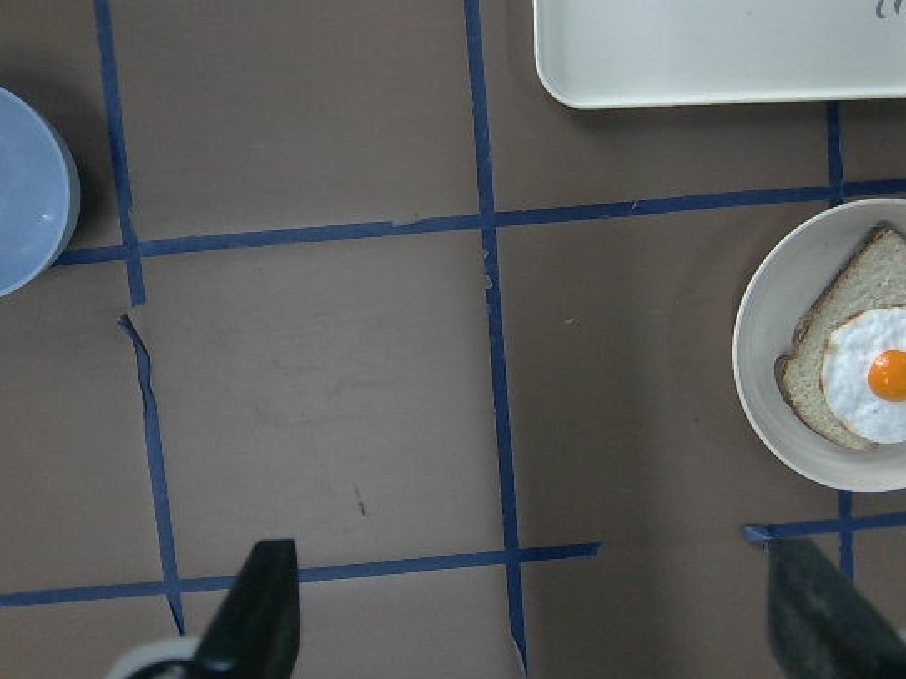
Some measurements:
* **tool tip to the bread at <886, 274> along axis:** 36.0 centimeters
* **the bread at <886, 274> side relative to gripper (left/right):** right
